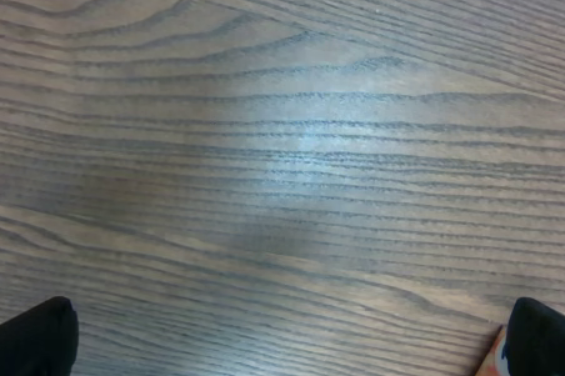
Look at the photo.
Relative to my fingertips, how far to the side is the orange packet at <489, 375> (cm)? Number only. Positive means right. +11.7
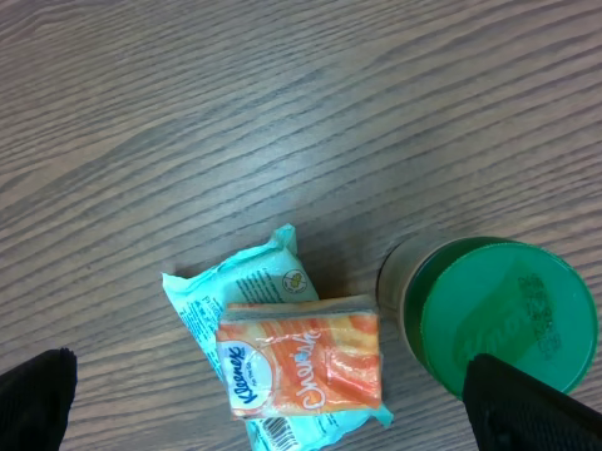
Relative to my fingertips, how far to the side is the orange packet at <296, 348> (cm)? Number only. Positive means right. +1.1
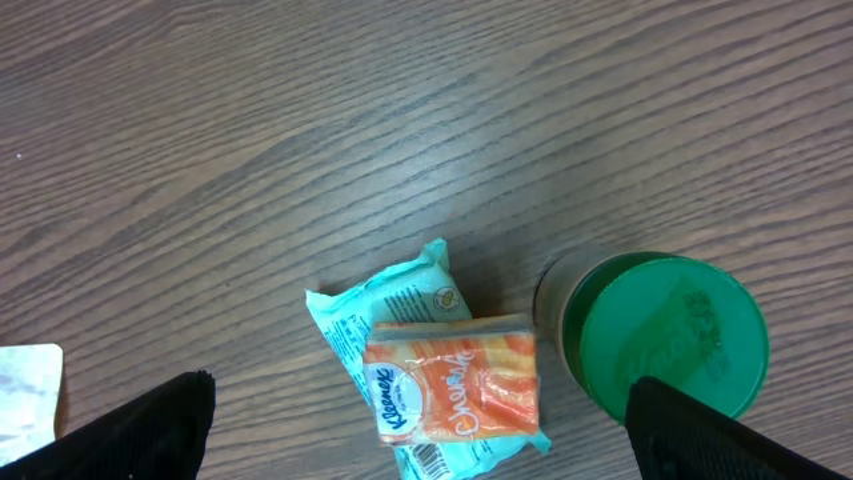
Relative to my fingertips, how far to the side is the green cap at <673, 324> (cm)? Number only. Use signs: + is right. +8.9
